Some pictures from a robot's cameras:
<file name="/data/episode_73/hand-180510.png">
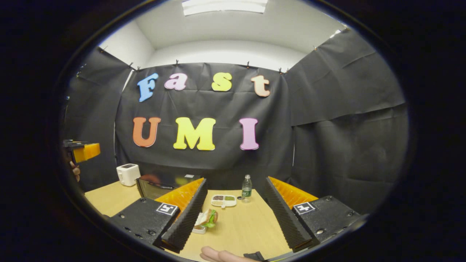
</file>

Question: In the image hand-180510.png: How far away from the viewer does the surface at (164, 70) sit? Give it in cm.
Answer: 91.4 cm

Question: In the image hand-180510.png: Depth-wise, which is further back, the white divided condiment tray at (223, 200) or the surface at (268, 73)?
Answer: The surface at (268, 73)

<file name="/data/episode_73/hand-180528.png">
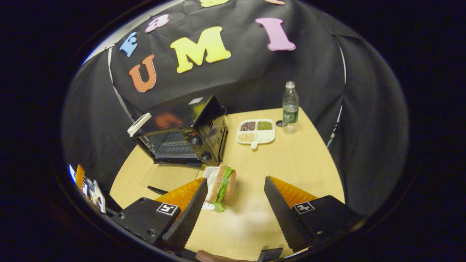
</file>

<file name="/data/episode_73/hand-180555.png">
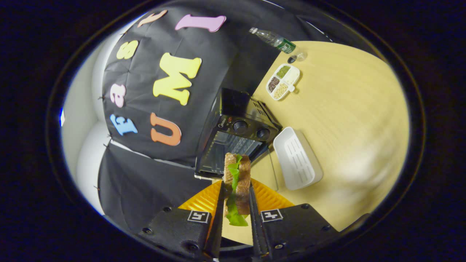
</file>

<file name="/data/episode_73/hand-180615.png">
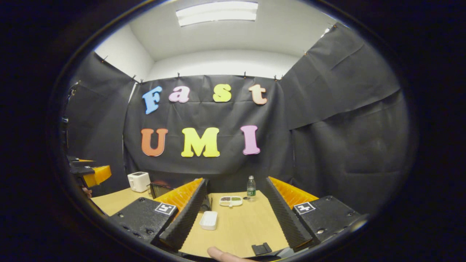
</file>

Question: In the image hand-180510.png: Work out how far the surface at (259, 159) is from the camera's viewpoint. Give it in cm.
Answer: 100.1 cm

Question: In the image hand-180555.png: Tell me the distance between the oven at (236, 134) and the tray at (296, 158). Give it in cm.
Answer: 16.9 cm

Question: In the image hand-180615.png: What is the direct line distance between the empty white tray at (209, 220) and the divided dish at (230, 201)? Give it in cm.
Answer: 27.7 cm

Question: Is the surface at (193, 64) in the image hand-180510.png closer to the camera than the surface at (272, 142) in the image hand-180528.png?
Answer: No

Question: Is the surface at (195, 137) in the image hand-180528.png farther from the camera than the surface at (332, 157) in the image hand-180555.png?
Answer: Yes

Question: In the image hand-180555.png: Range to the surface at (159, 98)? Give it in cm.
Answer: 65.7 cm

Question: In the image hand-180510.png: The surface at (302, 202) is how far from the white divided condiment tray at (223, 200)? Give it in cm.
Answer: 70.8 cm

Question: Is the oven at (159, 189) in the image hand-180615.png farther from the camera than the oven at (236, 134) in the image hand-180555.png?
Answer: Yes

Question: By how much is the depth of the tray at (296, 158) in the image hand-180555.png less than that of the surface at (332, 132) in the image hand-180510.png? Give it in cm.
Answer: 32.4 cm

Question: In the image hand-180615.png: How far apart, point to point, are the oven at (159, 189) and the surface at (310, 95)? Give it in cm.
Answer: 133.8 cm

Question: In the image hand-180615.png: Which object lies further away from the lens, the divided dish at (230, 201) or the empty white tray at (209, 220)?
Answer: The divided dish

